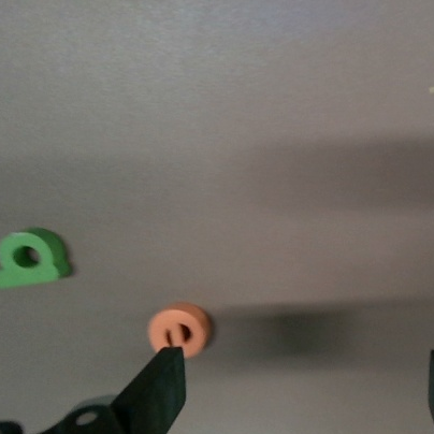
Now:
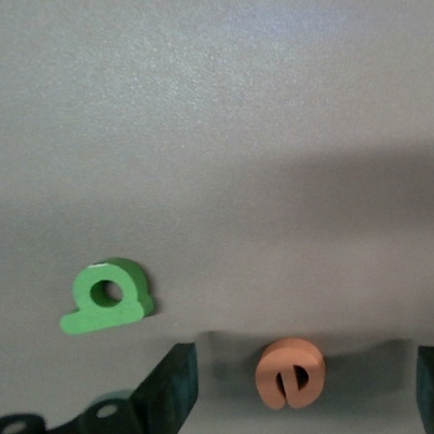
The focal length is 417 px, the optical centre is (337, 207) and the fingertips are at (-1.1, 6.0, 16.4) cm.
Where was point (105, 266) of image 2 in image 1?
[26, 235]
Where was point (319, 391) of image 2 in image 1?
[199, 345]
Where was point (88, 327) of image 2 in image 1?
[10, 283]
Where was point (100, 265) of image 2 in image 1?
[21, 234]
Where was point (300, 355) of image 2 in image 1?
[184, 316]
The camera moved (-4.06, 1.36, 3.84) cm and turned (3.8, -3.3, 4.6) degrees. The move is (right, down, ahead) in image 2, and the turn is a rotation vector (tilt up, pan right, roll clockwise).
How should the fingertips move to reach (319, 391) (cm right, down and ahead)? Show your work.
Match in image 1: (199, 345)
Lens distortion: small
With the camera's turn undone = (199, 345) rotated by (-3.8, 3.3, -4.6) degrees = (235, 384)
Shift in x = 235 - 319 = -84 px
Pixels from centre = 235 - 337 = -102 px
Depth = (focal length × move right - pixels from centre × move ahead) / shift = (417 × (-4.06) - (-102) × 3.84) / (-84) = (-1693.02 - (-391.68)) / (-84) = -1301.34 / (-84) = 15.5 cm
Right of the camera = (x - centre x) × depth / focal length = (319 - 337) × 15.5 / 417 = -0.7 cm
Down from the camera = (y - centre y) × depth / focal length = (391 - 207) × 15.5 / 417 = 6.8 cm
From the fingertips = (right, down, depth) - fingertips = (-0.7, 6.8, 15.5) - (-1.1, 6.0, 16.4) = (0.4, 0.8, -0.9) cm
Between the fingers? yes
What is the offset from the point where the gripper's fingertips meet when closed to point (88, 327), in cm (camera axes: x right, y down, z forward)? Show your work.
Match in image 1: (10, 283)
Lens distortion: small
With the camera's turn undone = (10, 283) rotated by (-3.8, 3.3, -4.6) degrees = (50, 333)
Shift in x = 50 - 88 = -38 px
Pixels from centre = 50 - 337 = -287 px
Depth = (focal length × move right - pixels from centre × move ahead) / shift = (417 × (-4.06) - (-287) × 3.84) / (-38) = (-1693.02 - (-1102.08)) / (-38) = -590.94 / (-38) = 15.6 cm
Right of the camera ≈ -9.5 cm
Down from the camera ≈ 4.5 cm
From the fingertips = (right, down, depth) - fingertips = (-9.5, 4.5, 15.6) - (-1.1, 6.0, 16.4) = (-8.4, -1.5, -0.8) cm
Between the fingers? no
